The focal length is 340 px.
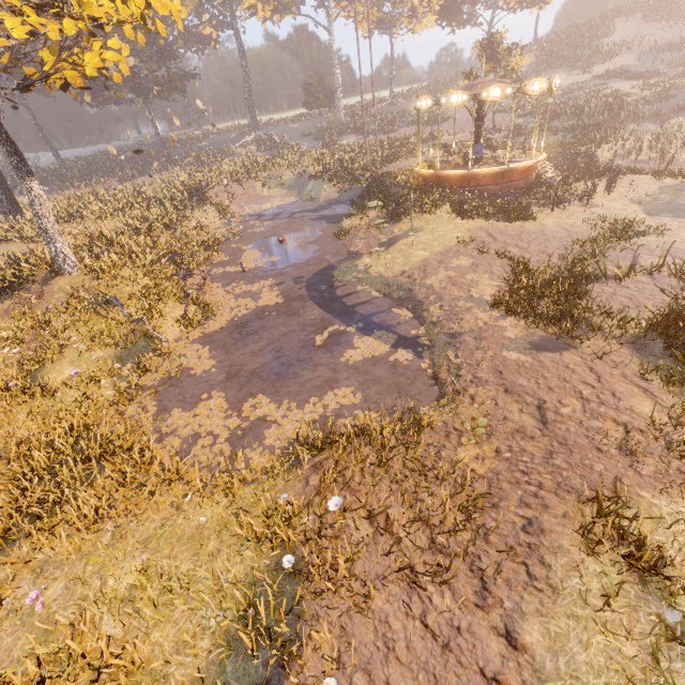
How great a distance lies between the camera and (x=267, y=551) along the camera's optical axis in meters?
4.75

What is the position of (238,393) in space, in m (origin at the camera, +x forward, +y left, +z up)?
(8.64, 2.63, -1.28)

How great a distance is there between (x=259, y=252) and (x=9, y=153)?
9549 mm

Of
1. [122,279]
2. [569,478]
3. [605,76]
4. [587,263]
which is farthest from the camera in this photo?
[605,76]

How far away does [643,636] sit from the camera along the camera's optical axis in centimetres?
347

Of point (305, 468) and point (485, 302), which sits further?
point (485, 302)

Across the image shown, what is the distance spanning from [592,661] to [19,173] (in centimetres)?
1858

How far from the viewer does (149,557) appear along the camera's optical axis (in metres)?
5.15

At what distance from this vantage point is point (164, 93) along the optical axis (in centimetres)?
4147

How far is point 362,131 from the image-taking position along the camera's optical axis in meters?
44.8

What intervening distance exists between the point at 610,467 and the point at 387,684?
429 centimetres

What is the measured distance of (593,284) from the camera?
975 centimetres

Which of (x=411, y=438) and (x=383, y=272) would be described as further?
(x=383, y=272)

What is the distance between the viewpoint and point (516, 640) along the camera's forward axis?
381 centimetres

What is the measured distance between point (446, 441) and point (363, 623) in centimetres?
337

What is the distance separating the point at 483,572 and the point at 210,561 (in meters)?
3.73

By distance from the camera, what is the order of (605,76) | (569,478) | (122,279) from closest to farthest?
(569,478)
(122,279)
(605,76)

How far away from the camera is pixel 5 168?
55.4 m

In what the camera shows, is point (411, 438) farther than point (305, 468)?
Yes

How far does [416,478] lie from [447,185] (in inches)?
754

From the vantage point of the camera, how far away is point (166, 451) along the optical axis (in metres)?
7.34

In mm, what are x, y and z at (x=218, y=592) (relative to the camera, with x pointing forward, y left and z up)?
(4434, 1600, -3235)

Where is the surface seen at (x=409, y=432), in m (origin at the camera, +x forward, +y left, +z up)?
(6.81, -1.33, -1.80)
